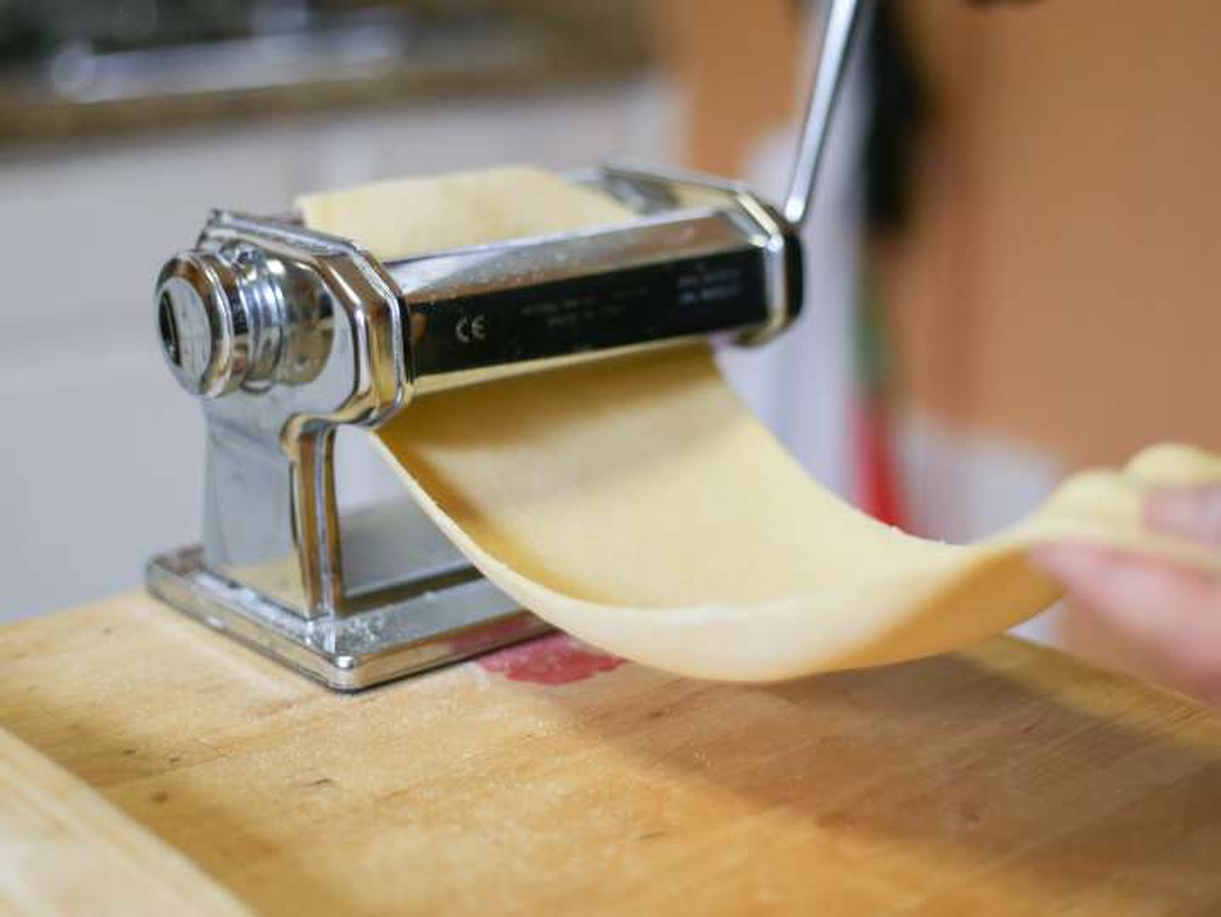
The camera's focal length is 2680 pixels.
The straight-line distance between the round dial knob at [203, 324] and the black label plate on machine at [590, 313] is 5.9 inches.
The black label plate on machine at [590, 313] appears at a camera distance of 40.1 inches.
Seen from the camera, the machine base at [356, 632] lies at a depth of 39.0 inches.
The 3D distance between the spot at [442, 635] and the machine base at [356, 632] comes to 1.3 inches.
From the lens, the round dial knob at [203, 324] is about 37.8 inches away.
